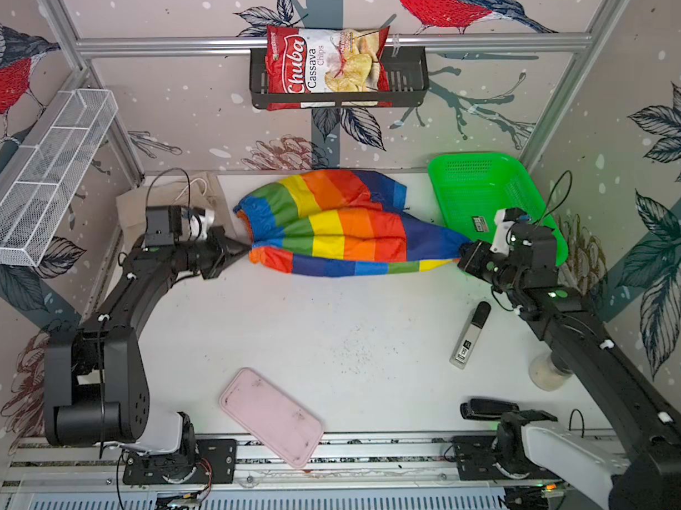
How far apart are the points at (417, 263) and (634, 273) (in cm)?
45.6
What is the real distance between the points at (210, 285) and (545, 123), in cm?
101.1
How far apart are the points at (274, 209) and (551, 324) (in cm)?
68.4
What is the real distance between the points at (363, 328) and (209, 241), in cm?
40.3
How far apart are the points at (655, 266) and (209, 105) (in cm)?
108.4
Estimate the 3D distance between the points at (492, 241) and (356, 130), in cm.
57.4
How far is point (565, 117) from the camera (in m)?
1.102
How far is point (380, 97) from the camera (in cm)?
93.1
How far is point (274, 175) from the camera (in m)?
1.287
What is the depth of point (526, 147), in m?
1.222
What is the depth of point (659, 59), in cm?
77.9
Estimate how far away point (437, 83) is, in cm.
108.2
